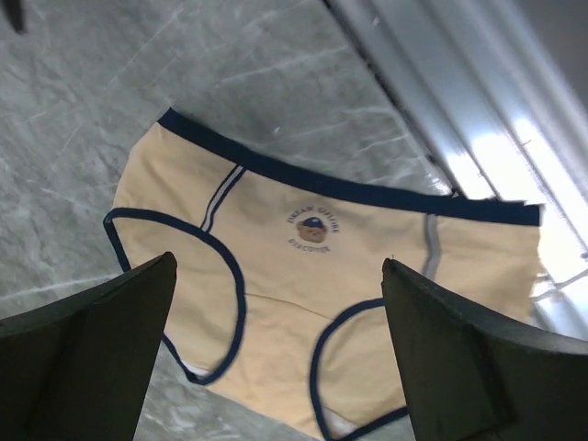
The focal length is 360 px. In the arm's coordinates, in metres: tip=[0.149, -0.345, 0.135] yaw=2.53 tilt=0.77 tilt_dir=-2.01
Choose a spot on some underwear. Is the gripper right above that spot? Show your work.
Underwear: pixel (280, 245)
Where the gripper would land: (313, 225)
Error right in the picture ≈ -0.024 m
Error up in the picture ≈ -0.016 m
Picture right, in the arm's axes = (cos(yaw), sin(yaw)) = (cos(2.53), sin(2.53)) = (-0.819, 0.574)
Picture up, in the arm's axes = (-sin(yaw), cos(yaw)) = (-0.574, -0.819)
Move = error right × picture right + error up × picture up = -0.024 × (-0.819, 0.574) + (-0.016) × (-0.574, -0.819) = (0.029, -0.001) m
Target = tip + move = (0.149, -0.345) + (0.029, -0.001) = (0.178, -0.346) m
Distance to move = √(0.029² + (-0.001)²) = 0.029 m
Lined up (within 0.02 m)? 0.029 ≥ 0.02, so no
